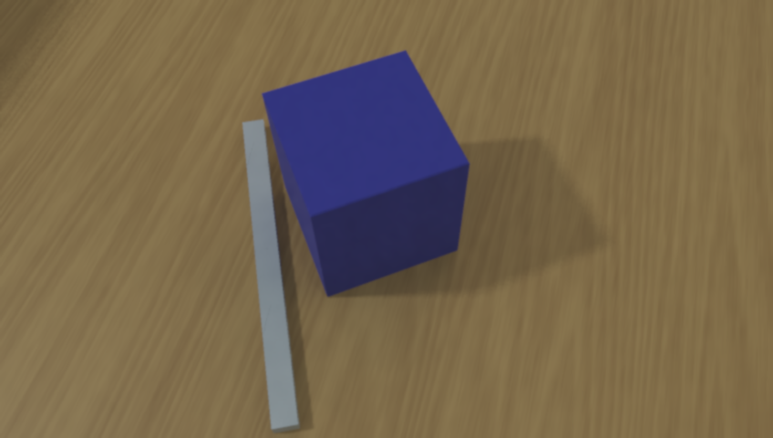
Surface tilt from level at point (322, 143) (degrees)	0
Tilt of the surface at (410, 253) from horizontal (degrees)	90
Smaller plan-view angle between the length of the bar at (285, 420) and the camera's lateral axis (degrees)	80
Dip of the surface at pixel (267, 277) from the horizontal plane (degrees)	0
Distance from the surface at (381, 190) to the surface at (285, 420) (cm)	14.3
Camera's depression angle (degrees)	58
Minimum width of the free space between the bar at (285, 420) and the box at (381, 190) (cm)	0.9
